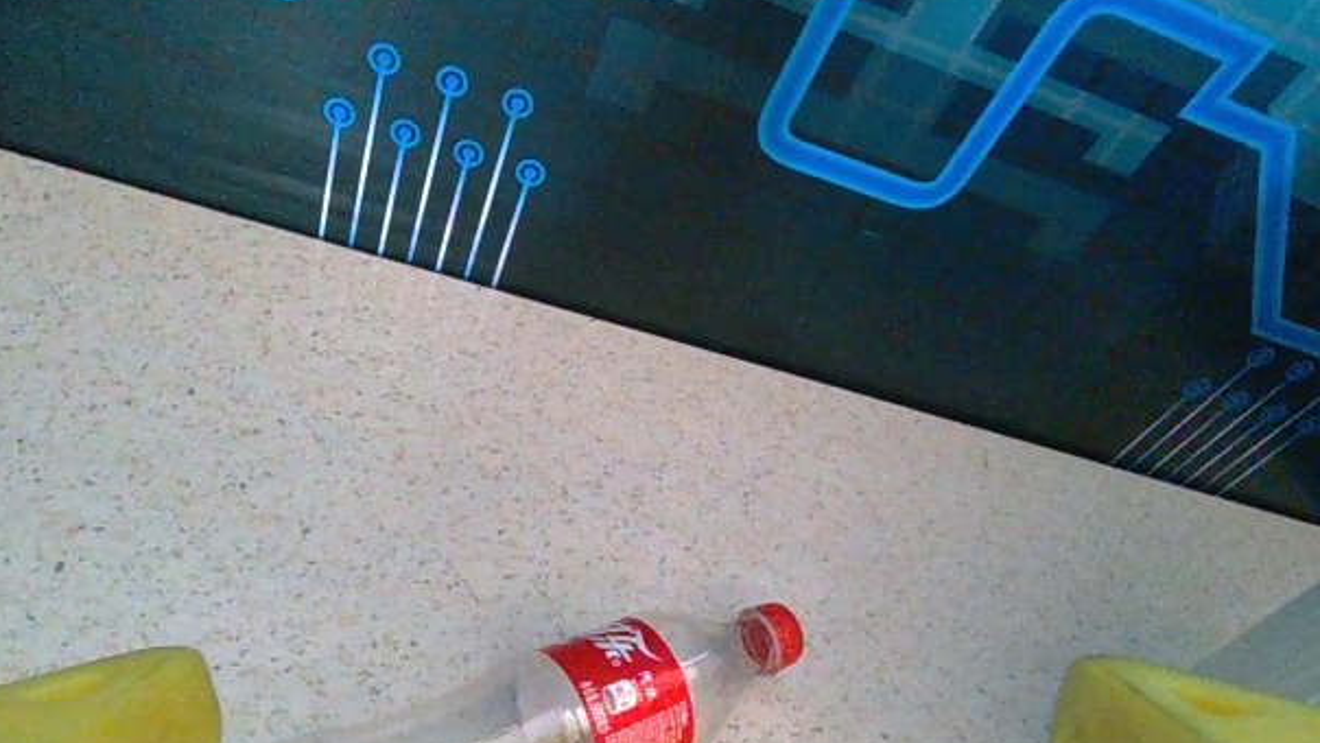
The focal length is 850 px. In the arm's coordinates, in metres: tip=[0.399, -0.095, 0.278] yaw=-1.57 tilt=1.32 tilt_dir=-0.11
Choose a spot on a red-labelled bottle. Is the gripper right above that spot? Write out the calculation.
Red-labelled bottle: pixel (564, 726)
Where the gripper would land: below the picture
Offset right in the picture ≈ 0.055 m
Offset up in the picture ≈ 0.096 m
Picture right, in the arm's axes = (cos(yaw), sin(yaw)) = (cos(-1.57), sin(-1.57)) = (0.001, -1.000)
Picture up, in the arm's axes = (-sin(yaw), cos(yaw)) = (1.000, 0.001)
Move = offset right · picture right + offset up · picture up = 0.055 · (0.001, -1.000) + 0.096 · (1.000, 0.001) = (0.096, -0.055) m
Goal = tip + move = (0.399, -0.095) + (0.096, -0.055) = (0.495, -0.150) m
Length of the move = √(0.096² + (-0.055)²) = 0.111 m
Lined up (within 0.02 m)? 0.111 ≥ 0.02, so no
